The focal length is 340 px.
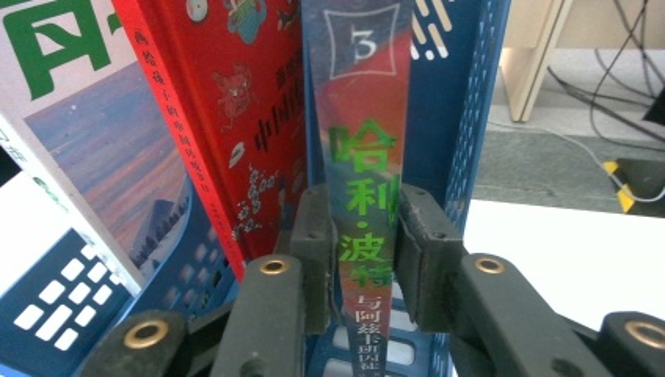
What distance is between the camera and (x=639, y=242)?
0.30 metres

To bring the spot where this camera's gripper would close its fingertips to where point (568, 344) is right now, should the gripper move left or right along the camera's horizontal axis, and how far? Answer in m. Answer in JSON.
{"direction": "right", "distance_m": 0.026}

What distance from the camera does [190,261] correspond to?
0.745 ft

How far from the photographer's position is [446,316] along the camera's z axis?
79mm

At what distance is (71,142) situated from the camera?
14.5 centimetres

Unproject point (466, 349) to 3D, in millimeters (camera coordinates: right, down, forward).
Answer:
(27, 33, 69)

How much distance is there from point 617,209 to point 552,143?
1.176 feet

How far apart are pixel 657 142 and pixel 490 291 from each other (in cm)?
178.9

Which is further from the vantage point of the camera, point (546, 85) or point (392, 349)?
point (546, 85)

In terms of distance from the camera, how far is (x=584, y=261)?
290mm

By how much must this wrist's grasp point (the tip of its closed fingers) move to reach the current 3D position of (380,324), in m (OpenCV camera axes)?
(0.008, 0.040, 0.004)

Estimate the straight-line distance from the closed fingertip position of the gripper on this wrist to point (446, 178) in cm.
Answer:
22.8

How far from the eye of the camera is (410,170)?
0.33 meters

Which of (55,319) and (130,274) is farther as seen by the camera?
(55,319)

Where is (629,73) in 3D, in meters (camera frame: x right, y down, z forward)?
(1.481, -0.578, 1.686)

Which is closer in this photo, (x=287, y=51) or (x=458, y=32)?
(x=287, y=51)

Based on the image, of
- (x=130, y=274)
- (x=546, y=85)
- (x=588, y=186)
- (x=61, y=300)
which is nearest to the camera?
(x=130, y=274)

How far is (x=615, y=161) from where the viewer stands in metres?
1.26

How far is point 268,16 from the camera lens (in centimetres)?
14.2

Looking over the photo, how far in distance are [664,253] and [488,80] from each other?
27.8cm

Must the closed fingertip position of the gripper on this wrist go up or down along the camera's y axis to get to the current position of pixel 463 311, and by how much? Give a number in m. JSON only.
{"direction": "down", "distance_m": 0.019}

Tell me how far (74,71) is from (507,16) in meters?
0.18

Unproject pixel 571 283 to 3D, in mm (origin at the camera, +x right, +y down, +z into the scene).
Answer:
(194, 76, 275)

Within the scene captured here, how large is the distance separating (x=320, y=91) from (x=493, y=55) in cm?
11.1

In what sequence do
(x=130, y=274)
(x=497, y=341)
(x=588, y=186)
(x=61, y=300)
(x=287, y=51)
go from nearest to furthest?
(x=497, y=341)
(x=287, y=51)
(x=130, y=274)
(x=61, y=300)
(x=588, y=186)

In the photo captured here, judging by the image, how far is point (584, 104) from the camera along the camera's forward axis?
5.038 ft

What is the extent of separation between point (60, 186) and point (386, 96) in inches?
5.96
